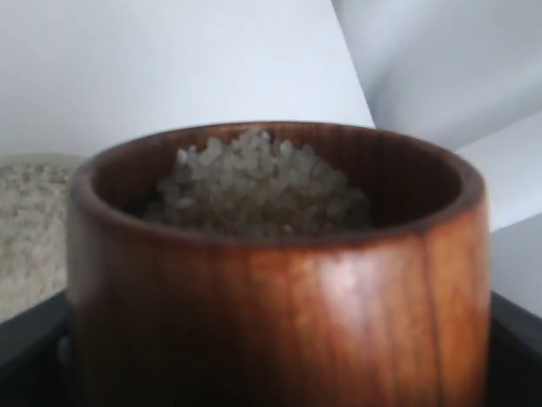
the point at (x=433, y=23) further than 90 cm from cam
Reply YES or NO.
NO

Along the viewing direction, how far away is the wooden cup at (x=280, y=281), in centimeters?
About 5.6 cm.

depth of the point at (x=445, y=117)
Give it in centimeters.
Close to 43.4 cm.

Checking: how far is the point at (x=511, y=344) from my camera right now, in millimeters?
Its depth is about 74 mm.

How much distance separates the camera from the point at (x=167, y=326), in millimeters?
I'd estimate 59 mm.

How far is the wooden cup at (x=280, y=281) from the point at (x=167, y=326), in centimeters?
Just about 1.7 cm.

